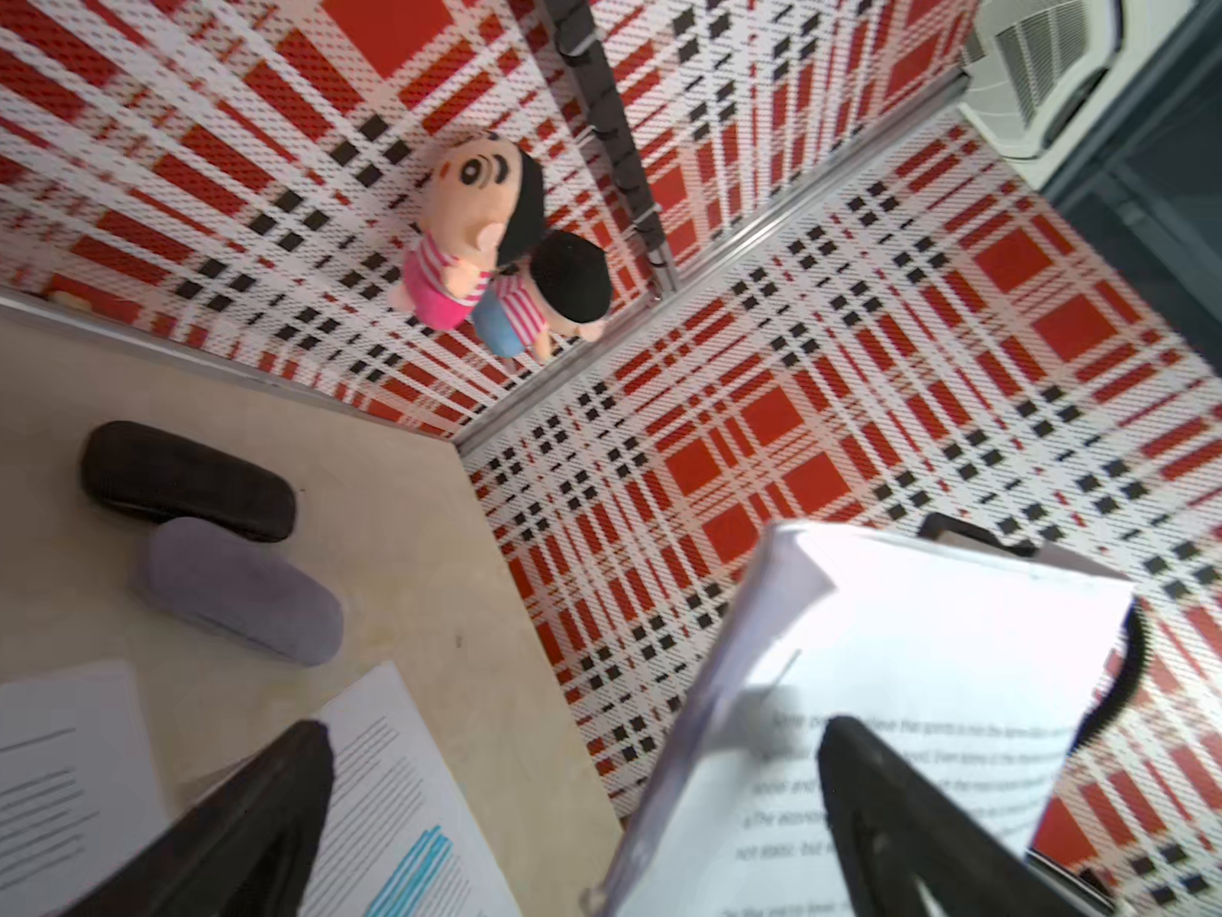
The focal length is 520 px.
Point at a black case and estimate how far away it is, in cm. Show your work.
Pixel: (149, 472)
Edges: (181, 516), (200, 444)
Size in pixels = √((200 - 181)² + (516 - 444)²) = 74 px
Actual size ≈ 5.6 cm
Distance from the camera = focal length · actual size / size in pixels = 520 · 5.6 / 74 = 39.4 cm
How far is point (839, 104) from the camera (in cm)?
68.7
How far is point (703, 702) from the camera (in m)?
0.089
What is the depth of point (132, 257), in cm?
44.6
